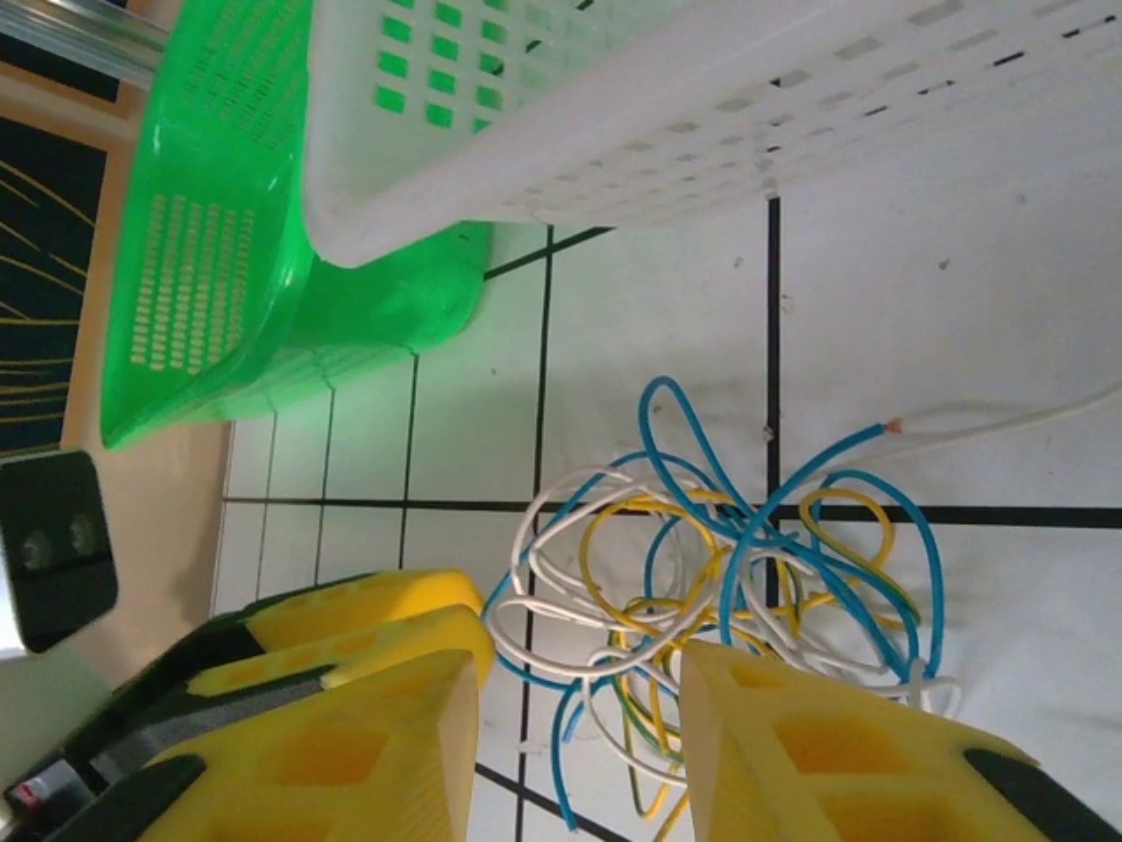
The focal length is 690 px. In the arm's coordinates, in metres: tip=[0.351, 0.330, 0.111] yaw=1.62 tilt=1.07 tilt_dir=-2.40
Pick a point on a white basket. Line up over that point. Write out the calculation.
White basket: at (558, 114)
Where the gripper would land: (899, 656)
Gap right in the picture ≈ 0.013 m (measured parallel to the ground, though from here the point appears left of the landing spot)
Gap up in the picture ≈ 0.077 m
Picture right, in the arm's axes = (cos(yaw), sin(yaw)) = (cos(1.62), sin(1.62)) = (-0.049, 0.999)
Picture up, in the arm's axes = (-sin(yaw), cos(yaw)) = (-0.999, -0.049)
Move = gap right × picture right + gap up × picture up = 0.013 × (-0.049, 0.999) + 0.077 × (-0.999, -0.049) = (-0.078, 0.009) m
New position = tip + move = (0.351, 0.330) + (-0.078, 0.009) = (0.273, 0.339) m
Distance to move = √((-0.078)² + 0.009²) = 0.079 m
Lined up to begin with (within 0.02 m)? 0.079 ≥ 0.02, so no
